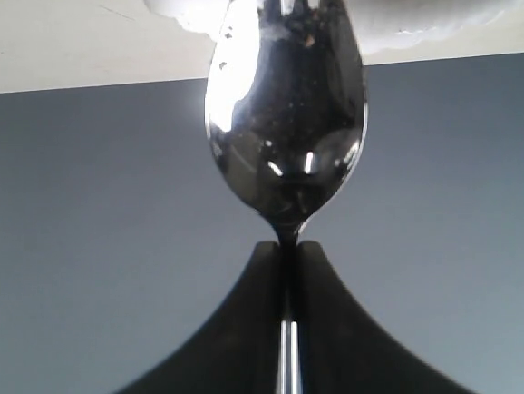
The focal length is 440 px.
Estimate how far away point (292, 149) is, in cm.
10.9
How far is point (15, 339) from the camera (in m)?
0.683
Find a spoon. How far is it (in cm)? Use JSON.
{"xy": [286, 93], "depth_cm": 10.7}
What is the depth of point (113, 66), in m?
0.388
